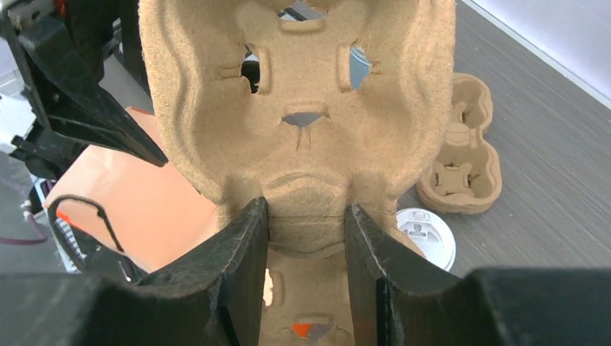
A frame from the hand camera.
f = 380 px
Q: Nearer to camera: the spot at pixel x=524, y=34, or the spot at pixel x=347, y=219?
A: The spot at pixel x=347, y=219
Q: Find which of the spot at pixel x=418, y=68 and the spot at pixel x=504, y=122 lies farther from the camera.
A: The spot at pixel x=504, y=122
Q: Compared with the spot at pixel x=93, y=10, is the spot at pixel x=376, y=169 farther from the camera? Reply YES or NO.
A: NO
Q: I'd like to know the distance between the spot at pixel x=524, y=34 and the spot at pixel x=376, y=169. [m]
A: Around 0.719m
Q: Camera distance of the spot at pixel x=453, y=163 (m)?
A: Around 0.536m
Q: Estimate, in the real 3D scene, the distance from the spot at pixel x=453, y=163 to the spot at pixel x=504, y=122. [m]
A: Around 0.146m
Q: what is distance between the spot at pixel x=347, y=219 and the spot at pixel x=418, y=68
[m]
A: Around 0.058m
